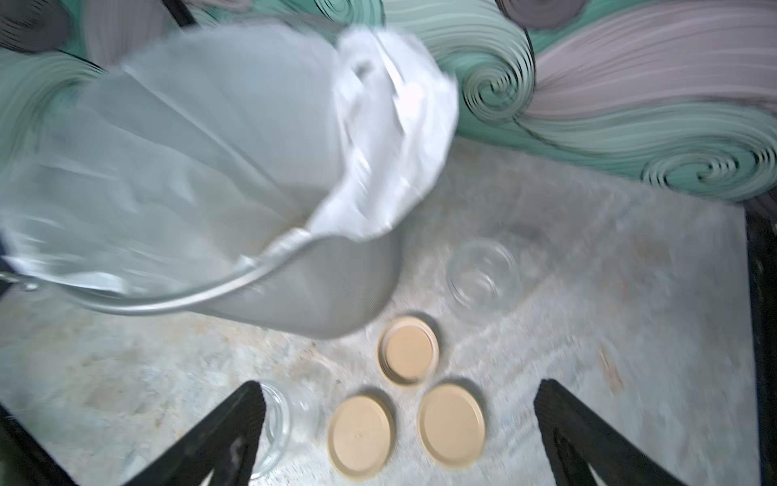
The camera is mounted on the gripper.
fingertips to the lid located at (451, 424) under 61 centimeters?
Yep.
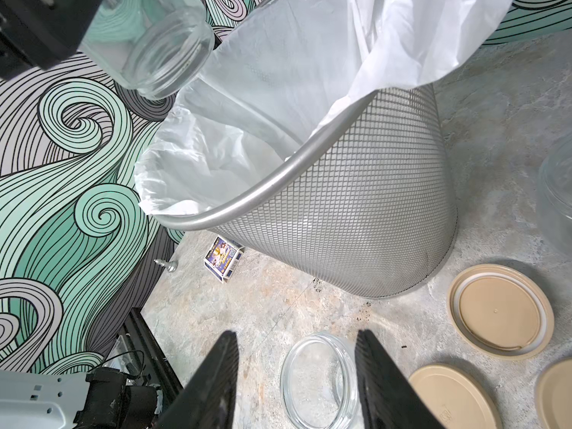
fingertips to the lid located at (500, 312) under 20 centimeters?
Nope.
